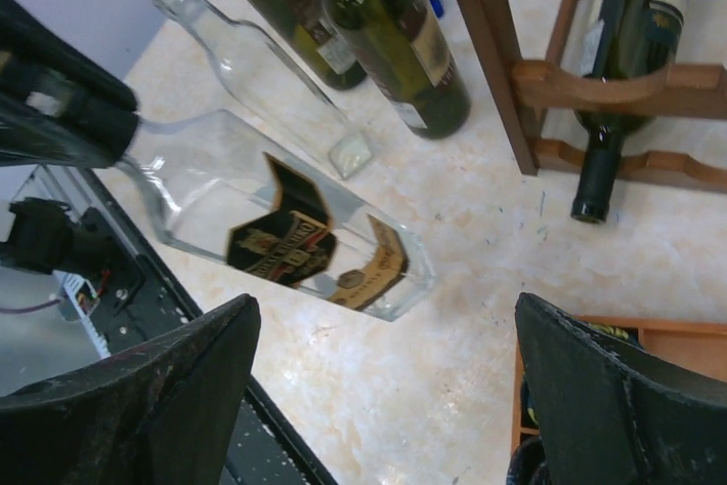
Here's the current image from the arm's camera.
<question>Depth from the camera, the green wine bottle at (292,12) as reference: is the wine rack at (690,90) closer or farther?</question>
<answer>closer</answer>
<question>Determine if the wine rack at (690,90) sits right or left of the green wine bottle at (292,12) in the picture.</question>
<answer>right</answer>
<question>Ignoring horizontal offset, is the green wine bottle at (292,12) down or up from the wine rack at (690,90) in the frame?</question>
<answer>up</answer>
